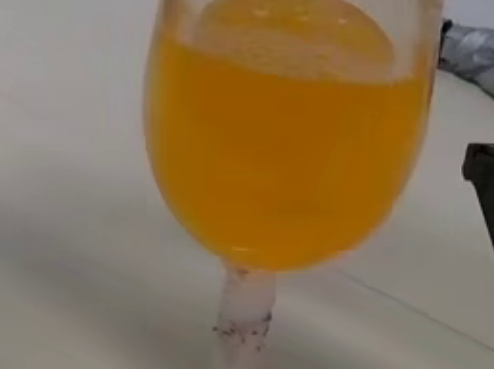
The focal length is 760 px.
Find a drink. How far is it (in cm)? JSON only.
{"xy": [286, 117], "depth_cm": 16.9}
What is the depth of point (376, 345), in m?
0.295
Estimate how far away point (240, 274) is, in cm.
20.6
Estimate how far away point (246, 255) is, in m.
0.189
